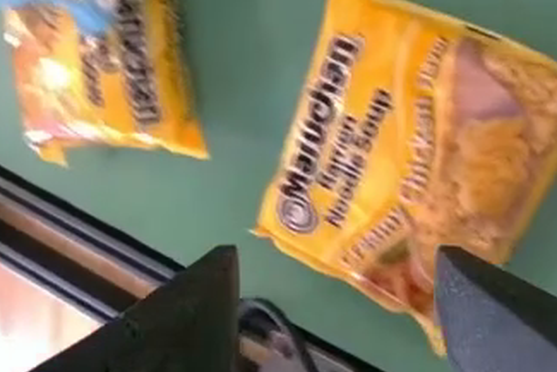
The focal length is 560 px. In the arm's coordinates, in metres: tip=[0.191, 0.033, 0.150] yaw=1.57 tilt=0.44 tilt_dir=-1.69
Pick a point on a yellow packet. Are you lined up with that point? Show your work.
Yellow packet: at (427, 160)
Where the gripper would land: (454, 132)
Gap right in the image ≈ -0.010 m
Gap up in the image ≈ -0.013 m
Image right, in the arm's axes = (cos(yaw), sin(yaw)) = (cos(1.57), sin(1.57)) = (0.001, 1.000)
Image up, in the arm's axes = (-sin(yaw), cos(yaw)) = (-1.000, 0.001)
Move = gap right × image right + gap up × image up = -0.010 × (0.001, 1.000) + (-0.013) × (-1.000, 0.001) = (0.013, -0.010) m
Goal = tip + move = (0.191, 0.033) + (0.013, -0.010) = (0.204, 0.023) m
Length of the move = √(0.013² + (-0.010)²) = 0.016 m
Lined up (within 0.02 m)? 0.016 < 0.02, so yes
